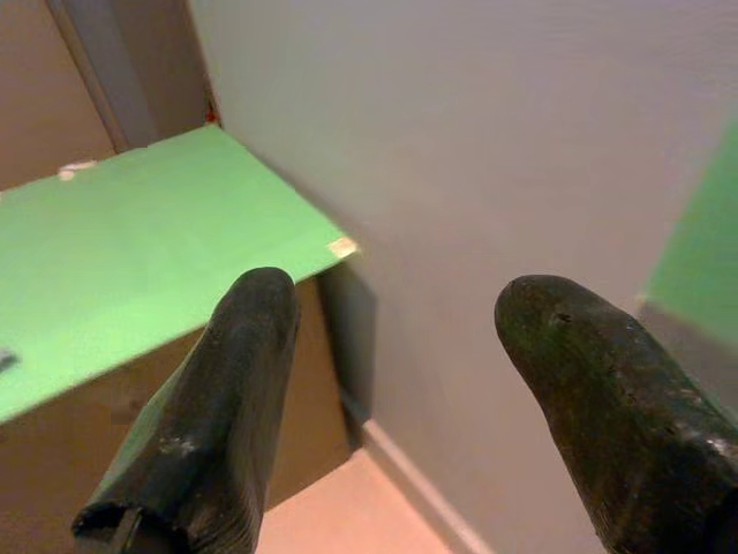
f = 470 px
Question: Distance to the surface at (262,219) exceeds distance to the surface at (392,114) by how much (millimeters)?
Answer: 151

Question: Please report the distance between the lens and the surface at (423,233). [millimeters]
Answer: 425

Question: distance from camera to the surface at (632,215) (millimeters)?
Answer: 254

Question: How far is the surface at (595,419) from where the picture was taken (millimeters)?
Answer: 69

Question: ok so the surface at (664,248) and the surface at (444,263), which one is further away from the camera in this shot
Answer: surface at (444,263)

